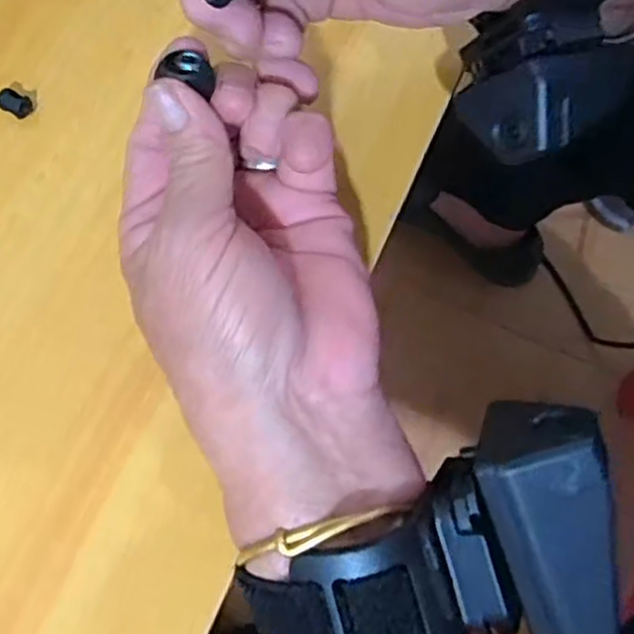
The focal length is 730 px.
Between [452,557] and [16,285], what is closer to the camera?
[452,557]

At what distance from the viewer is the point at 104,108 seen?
28.7cm

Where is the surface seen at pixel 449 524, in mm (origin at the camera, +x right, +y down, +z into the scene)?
(33, 51, 208)

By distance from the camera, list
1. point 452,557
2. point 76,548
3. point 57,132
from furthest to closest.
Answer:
point 57,132
point 76,548
point 452,557

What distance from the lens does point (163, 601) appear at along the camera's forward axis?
244 millimetres

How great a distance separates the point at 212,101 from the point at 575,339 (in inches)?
24.35

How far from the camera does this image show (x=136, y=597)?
0.243 metres

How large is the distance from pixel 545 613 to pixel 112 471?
0.432 feet

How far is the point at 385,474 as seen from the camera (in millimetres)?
207

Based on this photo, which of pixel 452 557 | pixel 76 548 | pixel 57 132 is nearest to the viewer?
pixel 452 557

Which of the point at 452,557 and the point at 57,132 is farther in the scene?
the point at 57,132

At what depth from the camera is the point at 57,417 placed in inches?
9.84

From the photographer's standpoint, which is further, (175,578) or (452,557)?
(175,578)

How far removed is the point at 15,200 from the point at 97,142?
0.039 metres

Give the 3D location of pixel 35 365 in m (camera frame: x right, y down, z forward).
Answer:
(-0.100, 0.016, 0.256)

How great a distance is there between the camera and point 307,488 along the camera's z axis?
0.647 feet

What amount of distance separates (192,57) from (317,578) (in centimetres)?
14.1

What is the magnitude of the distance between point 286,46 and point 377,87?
81mm

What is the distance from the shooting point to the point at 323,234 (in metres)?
0.220

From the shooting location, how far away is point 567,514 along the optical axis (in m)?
0.199

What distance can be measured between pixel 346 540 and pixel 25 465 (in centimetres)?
11.7

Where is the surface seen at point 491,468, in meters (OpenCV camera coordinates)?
(0.041, 0.035, 0.197)

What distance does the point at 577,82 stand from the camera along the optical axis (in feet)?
0.805
